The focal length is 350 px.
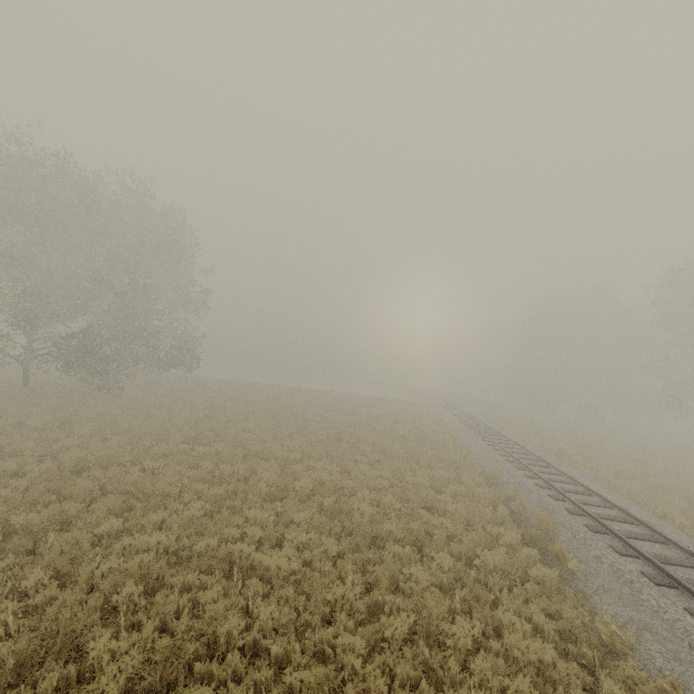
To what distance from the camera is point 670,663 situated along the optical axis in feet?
18.6

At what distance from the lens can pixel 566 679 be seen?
5375 mm

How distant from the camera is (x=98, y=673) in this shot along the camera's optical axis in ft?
14.0

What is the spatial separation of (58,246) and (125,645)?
26.4 meters

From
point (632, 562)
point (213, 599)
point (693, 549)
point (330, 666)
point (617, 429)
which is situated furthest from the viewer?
point (617, 429)

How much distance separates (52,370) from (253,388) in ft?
65.0

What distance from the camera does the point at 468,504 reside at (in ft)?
39.0

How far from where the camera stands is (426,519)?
10602mm

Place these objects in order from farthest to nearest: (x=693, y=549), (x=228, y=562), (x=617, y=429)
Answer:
(x=617, y=429) > (x=693, y=549) > (x=228, y=562)

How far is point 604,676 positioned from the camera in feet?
18.4

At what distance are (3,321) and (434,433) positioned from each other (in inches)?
1039

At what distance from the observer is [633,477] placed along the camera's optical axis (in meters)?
18.5

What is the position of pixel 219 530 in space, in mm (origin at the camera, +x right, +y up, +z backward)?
(-3018, -4353, -8219)

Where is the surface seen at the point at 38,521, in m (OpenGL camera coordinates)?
(-6.58, -3.71, -7.40)

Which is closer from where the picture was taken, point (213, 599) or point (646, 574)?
point (213, 599)

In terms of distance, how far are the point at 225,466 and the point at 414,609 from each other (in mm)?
8012

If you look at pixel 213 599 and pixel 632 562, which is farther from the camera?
pixel 632 562

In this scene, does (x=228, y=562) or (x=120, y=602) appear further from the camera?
(x=228, y=562)

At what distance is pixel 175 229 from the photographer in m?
29.0

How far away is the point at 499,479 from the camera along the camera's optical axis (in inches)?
555

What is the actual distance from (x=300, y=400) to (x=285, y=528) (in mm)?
23861
